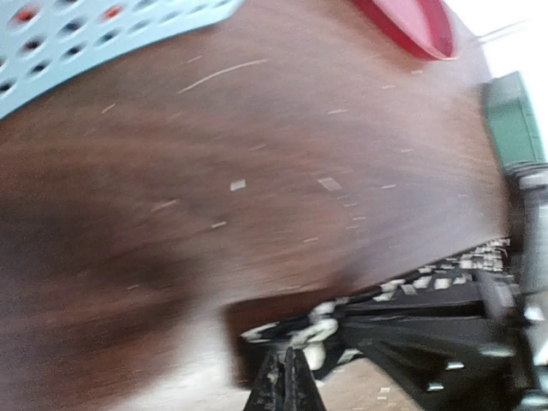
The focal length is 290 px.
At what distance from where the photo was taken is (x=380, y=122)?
210mm

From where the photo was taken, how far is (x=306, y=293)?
6.13 inches

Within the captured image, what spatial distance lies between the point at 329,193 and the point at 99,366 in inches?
5.96

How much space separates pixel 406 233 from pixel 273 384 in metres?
0.180

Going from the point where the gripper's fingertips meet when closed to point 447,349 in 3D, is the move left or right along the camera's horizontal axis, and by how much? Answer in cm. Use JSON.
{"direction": "right", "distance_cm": 7.5}

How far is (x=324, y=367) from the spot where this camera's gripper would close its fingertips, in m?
0.052

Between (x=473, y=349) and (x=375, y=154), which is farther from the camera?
(x=375, y=154)

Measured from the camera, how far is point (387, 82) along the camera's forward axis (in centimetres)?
22.4

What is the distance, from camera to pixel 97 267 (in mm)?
99

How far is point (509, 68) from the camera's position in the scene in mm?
559

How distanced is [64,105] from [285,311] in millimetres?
147

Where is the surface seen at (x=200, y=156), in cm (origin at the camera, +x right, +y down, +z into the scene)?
(-3.8, -2.7, 12.8)

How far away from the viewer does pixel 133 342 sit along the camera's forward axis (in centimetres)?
10.3

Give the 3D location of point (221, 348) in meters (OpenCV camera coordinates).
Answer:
(-0.029, 0.065, 0.125)

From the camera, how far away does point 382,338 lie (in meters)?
0.131

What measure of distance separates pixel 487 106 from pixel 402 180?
0.349 metres

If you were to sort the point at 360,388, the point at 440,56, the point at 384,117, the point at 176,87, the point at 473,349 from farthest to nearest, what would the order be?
the point at 440,56 → the point at 384,117 → the point at 360,388 → the point at 176,87 → the point at 473,349

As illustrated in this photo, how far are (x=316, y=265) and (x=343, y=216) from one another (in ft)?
0.120

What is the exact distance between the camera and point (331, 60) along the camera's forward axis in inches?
7.34

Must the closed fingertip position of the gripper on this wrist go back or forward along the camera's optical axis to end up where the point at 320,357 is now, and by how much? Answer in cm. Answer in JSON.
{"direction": "forward", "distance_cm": 3.8}

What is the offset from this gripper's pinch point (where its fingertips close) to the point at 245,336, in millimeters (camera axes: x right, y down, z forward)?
(-19, 9, 39)

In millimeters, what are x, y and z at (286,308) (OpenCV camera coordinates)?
(2, 50, 148)

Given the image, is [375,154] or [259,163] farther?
[375,154]

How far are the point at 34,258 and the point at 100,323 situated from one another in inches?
1.50

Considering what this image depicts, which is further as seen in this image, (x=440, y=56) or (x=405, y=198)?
(x=440, y=56)

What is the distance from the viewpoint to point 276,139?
0.153 meters

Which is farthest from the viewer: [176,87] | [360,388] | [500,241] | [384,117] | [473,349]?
[500,241]
